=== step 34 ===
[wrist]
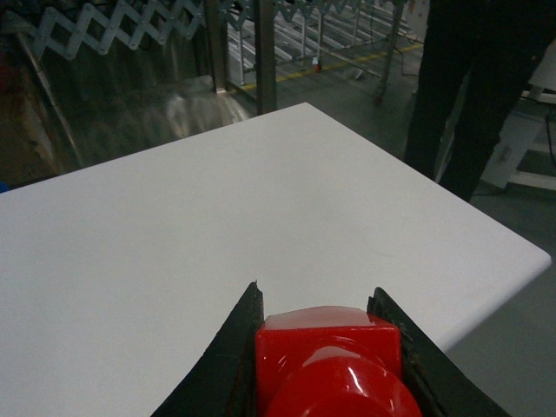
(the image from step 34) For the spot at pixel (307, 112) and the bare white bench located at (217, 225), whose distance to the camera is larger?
The spot at pixel (307, 112).
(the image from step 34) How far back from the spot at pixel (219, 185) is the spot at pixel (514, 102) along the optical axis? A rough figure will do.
20 in.
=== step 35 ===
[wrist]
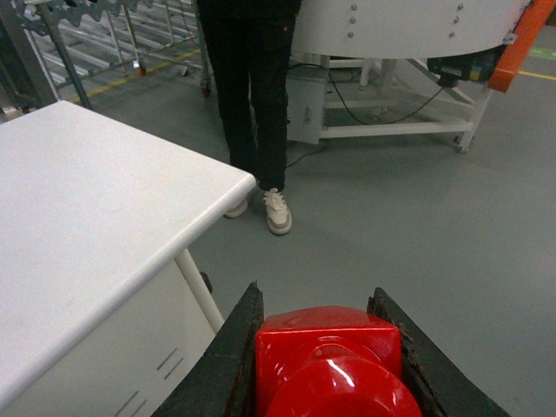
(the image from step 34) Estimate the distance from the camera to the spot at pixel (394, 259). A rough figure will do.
16 in.
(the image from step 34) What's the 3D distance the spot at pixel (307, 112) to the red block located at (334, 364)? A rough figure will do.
26 in.
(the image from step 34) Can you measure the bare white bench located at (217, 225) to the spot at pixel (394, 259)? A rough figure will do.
9 in.
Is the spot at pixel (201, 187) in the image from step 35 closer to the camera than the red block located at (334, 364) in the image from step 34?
No.
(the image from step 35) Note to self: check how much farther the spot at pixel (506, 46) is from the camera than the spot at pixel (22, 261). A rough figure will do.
43 in.
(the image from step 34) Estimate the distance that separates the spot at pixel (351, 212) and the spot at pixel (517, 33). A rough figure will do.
34 in.
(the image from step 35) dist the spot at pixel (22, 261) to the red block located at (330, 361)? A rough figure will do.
18 in.
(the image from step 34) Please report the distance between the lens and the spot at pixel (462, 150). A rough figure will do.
45 in.
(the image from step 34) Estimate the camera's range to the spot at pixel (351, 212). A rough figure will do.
18 in.
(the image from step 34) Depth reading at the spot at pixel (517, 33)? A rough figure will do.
37 in.
